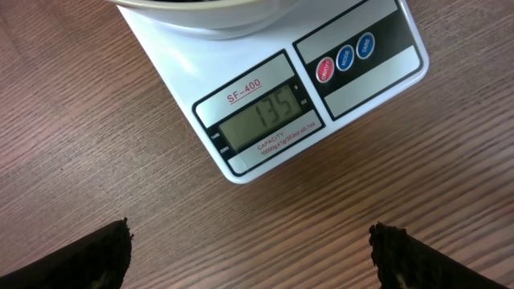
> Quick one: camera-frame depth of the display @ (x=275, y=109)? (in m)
approx. 0.164m
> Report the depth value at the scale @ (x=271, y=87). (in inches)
approx. 6.3in
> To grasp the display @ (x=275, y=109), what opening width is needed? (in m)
approx. 0.021m
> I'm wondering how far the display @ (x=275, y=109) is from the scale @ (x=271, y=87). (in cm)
approx. 1.4cm
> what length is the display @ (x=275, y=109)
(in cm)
approx. 5.0cm
